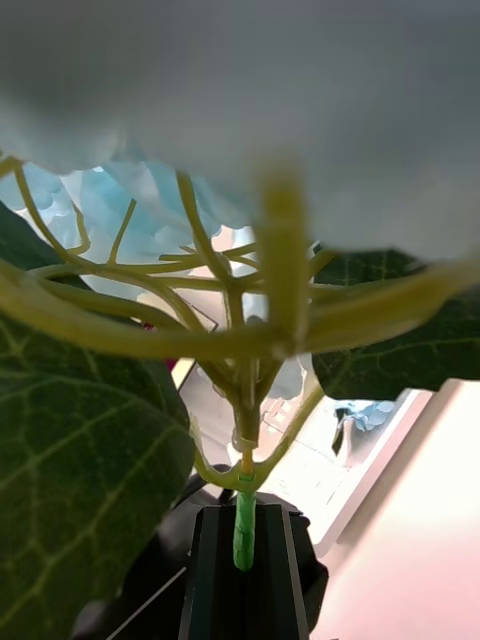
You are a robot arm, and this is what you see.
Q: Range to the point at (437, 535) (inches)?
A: ~16.5 inches.
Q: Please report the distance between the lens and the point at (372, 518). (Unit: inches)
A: ~19.9 inches.
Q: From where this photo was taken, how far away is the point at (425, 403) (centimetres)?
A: ~52.5 centimetres.
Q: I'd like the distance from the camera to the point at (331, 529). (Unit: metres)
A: ~0.506 metres.
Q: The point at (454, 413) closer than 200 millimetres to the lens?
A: No.
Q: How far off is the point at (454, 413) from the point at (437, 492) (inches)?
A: ~4.0 inches.
